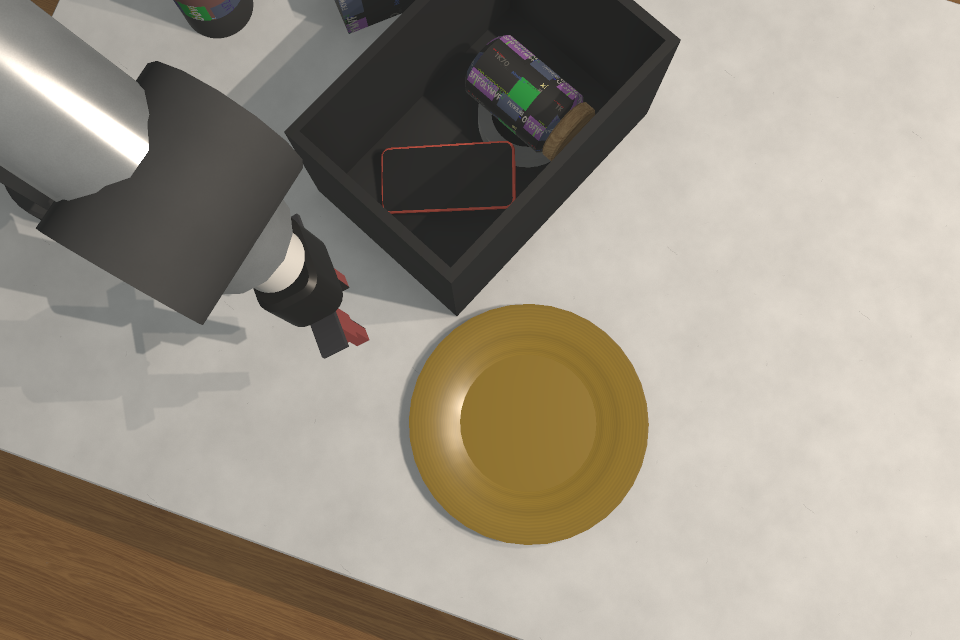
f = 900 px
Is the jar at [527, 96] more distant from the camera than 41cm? yes
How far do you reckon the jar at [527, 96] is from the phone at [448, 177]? Around 11.9cm.
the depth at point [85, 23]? The camera is 99.0cm from point [85, 23].
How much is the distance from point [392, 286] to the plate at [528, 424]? About 20.0cm apart.
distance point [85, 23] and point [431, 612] approx 106.9cm
